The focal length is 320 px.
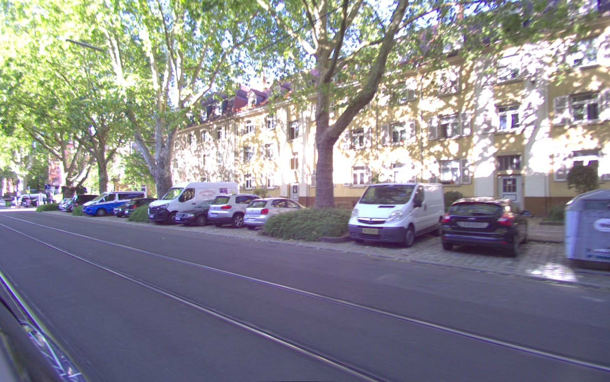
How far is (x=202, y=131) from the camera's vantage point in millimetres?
39746

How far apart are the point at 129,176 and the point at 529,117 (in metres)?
53.0

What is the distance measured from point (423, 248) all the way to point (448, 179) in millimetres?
13024

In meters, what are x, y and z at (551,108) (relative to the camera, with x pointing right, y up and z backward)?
(13.69, 4.32, -17.28)

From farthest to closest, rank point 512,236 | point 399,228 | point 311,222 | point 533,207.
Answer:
point 533,207, point 311,222, point 399,228, point 512,236

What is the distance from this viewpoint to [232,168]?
35.6m

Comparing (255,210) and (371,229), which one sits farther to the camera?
(255,210)

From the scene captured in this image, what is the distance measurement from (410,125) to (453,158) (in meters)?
3.71

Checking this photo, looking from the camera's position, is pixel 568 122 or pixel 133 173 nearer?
pixel 568 122

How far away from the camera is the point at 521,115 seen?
18.2 m

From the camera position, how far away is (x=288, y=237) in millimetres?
11197

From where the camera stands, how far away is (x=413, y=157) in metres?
22.3

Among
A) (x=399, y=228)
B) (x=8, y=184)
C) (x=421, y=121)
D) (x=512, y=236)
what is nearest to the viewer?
(x=512, y=236)

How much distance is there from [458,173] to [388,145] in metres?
5.26

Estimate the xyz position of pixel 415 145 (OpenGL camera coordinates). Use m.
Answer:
(8.05, 3.01, -22.17)

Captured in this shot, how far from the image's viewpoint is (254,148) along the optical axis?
3345 centimetres

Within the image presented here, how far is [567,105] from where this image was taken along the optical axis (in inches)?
662

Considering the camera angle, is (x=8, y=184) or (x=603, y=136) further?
(x=8, y=184)

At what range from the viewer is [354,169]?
1010 inches

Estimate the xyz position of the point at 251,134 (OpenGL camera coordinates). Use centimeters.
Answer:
(-525, 576, -3389)

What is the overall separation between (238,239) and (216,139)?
91.6 feet

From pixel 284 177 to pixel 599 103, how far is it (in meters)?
22.2

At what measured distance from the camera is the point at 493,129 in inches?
744
